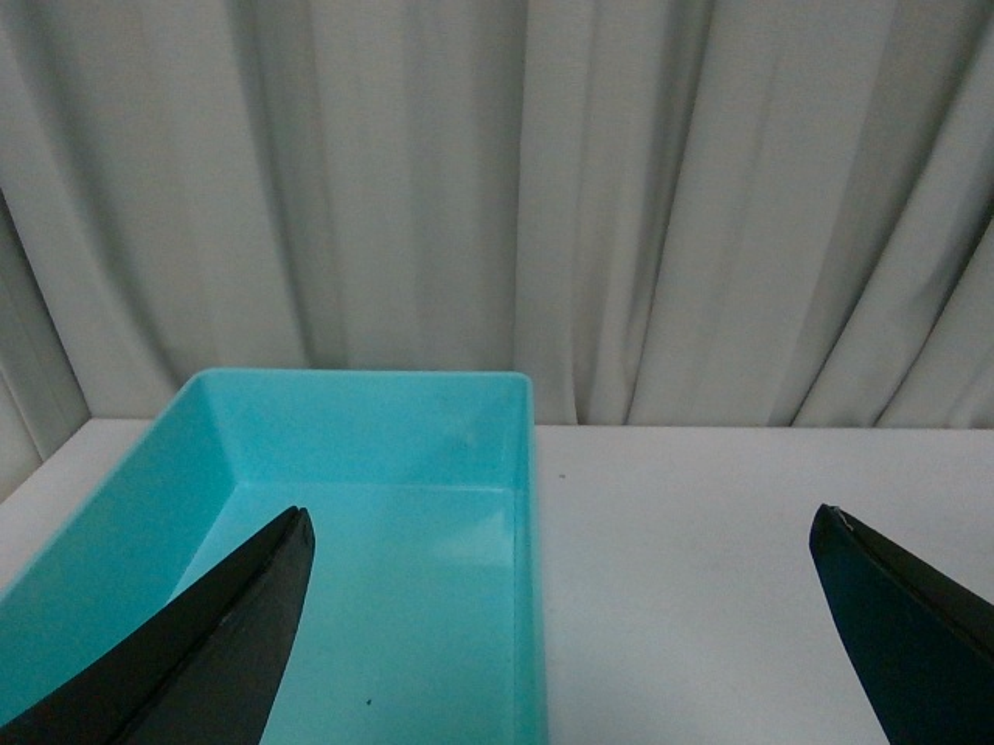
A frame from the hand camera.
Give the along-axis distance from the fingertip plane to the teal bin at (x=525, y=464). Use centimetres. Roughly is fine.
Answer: 22 cm
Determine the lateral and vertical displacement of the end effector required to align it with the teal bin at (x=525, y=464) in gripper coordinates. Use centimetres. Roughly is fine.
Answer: 1 cm right / 16 cm down
